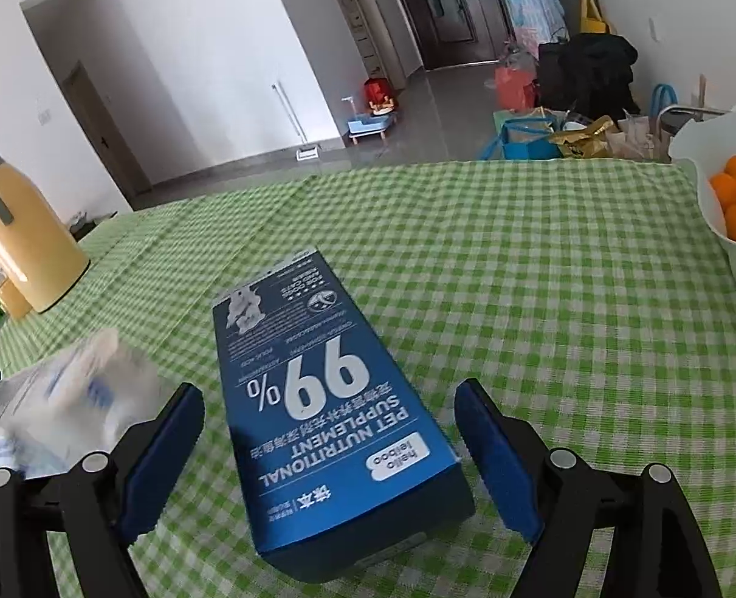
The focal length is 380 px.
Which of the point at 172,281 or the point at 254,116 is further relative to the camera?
the point at 254,116

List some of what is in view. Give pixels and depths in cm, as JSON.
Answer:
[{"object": "desk", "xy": [576, 307], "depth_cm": 17.7}]

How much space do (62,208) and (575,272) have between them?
9.719ft

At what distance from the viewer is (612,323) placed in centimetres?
16.2

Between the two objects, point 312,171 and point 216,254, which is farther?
point 312,171

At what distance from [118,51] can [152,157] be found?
132.2 cm

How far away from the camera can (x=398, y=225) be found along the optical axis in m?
0.281

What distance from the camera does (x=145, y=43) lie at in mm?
2357

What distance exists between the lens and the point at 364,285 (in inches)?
9.59

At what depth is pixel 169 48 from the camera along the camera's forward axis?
2.369 meters

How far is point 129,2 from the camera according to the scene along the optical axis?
2.024 metres

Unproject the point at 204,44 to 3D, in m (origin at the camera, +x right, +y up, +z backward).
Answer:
(-1.255, 2.036, -2.267)

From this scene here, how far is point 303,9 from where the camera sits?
6.799ft

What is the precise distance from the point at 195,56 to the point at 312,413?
334.9 centimetres

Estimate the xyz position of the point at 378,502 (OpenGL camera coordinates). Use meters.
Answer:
(0.004, -0.049, -0.081)

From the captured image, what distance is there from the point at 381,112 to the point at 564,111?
1.691 metres

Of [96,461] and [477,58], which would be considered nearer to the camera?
[96,461]

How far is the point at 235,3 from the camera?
76.48 inches
